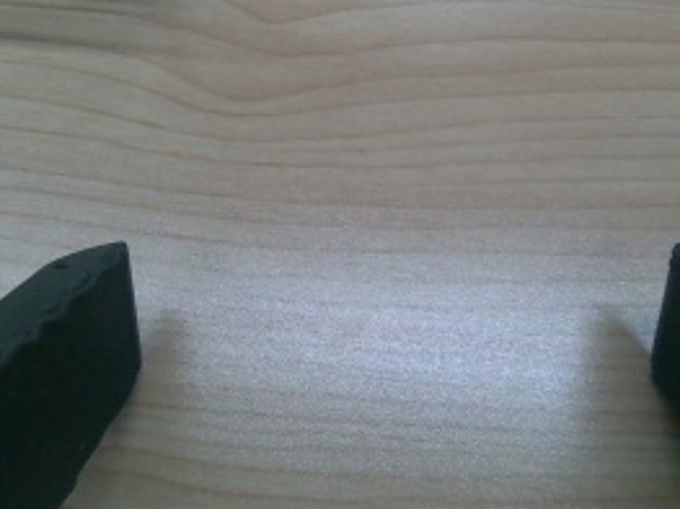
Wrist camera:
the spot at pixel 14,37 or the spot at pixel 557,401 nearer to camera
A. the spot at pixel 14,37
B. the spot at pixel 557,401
B
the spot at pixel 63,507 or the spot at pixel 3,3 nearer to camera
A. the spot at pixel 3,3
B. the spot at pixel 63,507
B
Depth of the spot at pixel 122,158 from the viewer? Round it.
5 inches.
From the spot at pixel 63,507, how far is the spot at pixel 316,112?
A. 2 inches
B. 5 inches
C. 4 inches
C
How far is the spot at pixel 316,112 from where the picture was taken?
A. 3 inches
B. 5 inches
B
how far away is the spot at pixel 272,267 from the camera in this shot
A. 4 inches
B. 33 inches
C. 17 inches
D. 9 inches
A
